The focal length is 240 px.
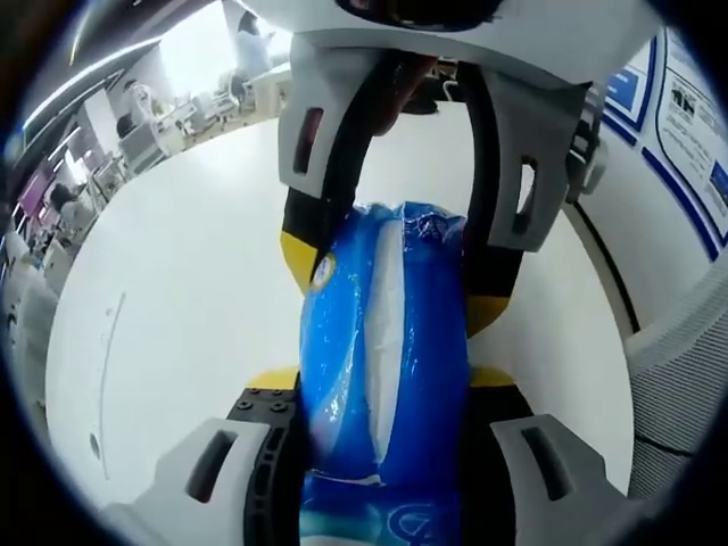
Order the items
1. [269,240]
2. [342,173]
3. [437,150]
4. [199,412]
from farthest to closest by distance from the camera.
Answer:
[437,150] → [269,240] → [199,412] → [342,173]

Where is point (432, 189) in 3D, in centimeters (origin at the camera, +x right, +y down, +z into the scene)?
(6.1, -7.8, 23.8)

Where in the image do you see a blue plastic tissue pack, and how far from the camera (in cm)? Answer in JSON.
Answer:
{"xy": [385, 342], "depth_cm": 8.1}

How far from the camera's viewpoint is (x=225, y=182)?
29.2cm

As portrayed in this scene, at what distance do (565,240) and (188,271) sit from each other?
393mm

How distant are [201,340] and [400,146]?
0.319 meters

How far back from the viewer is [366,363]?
3.04 inches

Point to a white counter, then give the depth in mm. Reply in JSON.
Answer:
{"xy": [182, 307], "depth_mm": 175}

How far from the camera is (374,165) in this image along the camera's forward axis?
0.271 m

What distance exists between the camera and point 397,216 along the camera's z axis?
114 millimetres

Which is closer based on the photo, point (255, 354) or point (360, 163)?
point (360, 163)

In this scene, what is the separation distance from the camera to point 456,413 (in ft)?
0.221

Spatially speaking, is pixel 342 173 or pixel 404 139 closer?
pixel 342 173

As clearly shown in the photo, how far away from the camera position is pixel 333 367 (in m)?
0.078

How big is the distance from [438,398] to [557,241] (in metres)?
0.211

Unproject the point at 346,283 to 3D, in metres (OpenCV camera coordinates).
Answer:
(-0.011, 0.008, 0.096)

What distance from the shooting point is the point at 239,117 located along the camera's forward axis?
2.537 m

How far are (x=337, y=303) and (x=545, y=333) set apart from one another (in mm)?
154

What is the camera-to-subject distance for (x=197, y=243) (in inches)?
8.75
